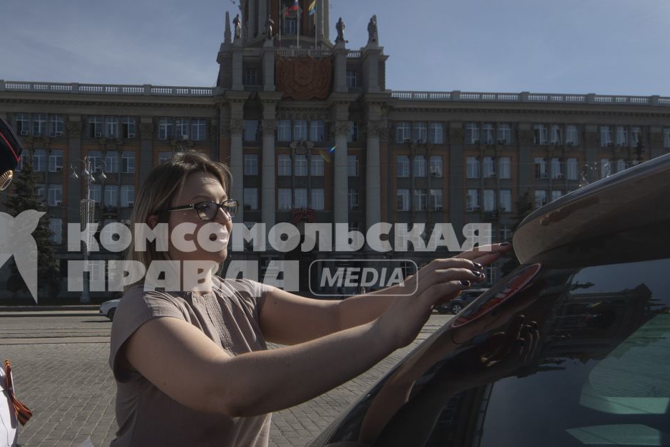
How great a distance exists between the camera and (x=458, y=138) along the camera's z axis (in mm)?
65267

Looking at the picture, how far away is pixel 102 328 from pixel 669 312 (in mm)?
21304

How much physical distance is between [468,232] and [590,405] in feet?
6.14

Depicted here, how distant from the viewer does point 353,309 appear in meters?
2.14

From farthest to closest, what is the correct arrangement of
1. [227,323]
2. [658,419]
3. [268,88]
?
[268,88] → [227,323] → [658,419]

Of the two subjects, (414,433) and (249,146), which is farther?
(249,146)

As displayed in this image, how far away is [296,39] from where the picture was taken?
6655cm

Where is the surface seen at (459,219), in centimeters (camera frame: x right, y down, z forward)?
(1094, -21, 6365)

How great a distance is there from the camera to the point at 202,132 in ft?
200

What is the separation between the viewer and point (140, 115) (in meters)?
59.2

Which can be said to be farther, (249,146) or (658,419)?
(249,146)

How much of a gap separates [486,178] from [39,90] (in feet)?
138

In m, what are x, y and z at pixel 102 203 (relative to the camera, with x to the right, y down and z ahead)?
(-20.96, -1.86, 56.37)

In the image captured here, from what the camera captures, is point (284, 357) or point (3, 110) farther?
point (3, 110)

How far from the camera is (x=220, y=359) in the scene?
1379 mm

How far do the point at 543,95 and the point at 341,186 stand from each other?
69.8 ft

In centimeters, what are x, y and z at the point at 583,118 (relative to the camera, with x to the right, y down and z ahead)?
(2232, -956, 6674)

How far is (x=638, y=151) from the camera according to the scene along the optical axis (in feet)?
122

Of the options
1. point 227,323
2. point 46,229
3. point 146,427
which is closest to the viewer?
point 146,427

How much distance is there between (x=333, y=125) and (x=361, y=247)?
15864mm

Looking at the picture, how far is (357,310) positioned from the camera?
7.01 feet

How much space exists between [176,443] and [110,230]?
3402cm

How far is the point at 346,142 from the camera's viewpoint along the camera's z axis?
61.8m
